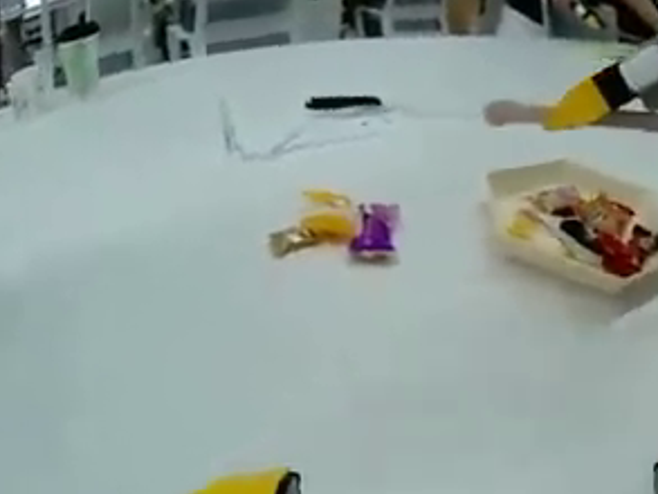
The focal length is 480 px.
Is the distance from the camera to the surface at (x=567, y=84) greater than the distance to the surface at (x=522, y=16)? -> no
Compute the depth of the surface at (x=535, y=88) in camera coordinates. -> I'd say 84.8 cm.
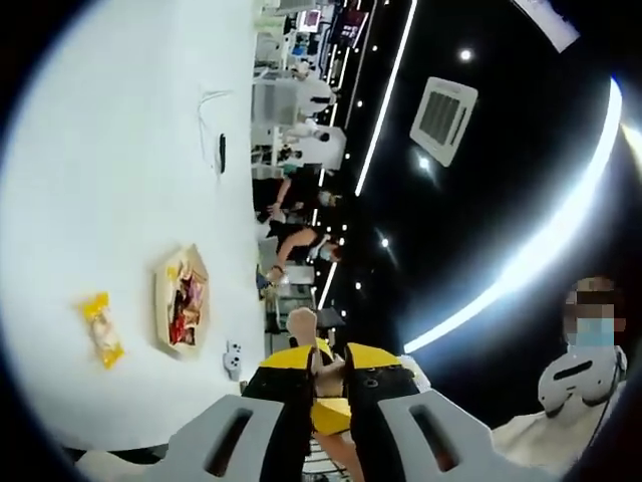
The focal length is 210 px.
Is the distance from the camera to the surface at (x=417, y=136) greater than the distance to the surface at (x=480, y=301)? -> yes
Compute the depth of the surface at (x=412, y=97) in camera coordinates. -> I'd say 249.4 cm.
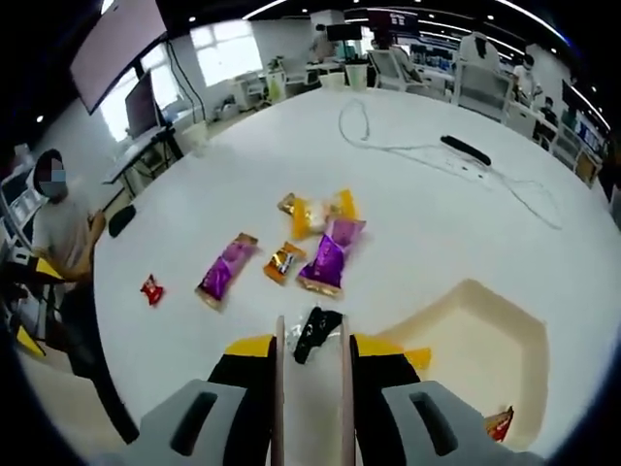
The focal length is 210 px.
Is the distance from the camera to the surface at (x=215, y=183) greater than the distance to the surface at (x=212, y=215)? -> yes
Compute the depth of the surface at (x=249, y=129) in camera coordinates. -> I'd say 51.3 cm.
